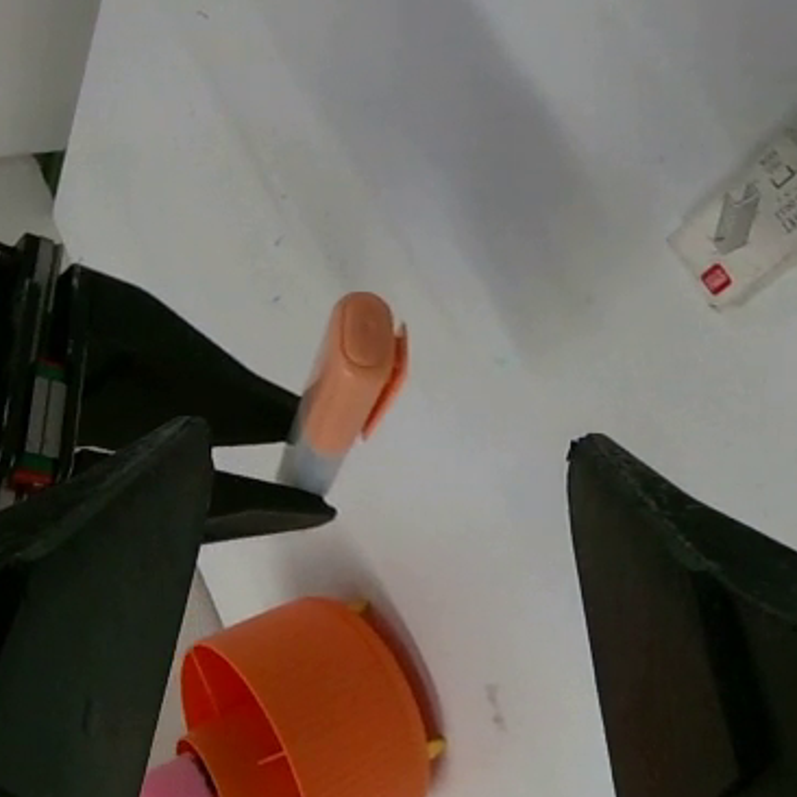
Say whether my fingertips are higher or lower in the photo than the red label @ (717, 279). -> Lower
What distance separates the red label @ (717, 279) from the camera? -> 0.274 m
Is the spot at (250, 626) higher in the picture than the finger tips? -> No
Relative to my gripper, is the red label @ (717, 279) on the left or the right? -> Right
